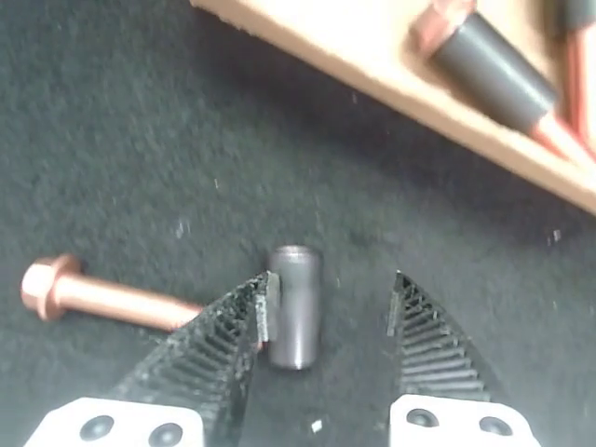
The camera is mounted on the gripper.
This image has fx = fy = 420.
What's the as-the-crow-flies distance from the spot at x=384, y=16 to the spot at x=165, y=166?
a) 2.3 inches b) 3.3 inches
b) 3.3 inches
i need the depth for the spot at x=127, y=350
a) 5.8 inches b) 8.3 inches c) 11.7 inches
a) 5.8 inches
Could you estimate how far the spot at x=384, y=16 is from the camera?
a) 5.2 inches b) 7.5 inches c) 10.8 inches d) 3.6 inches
a) 5.2 inches
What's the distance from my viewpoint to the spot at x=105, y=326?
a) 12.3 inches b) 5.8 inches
b) 5.8 inches
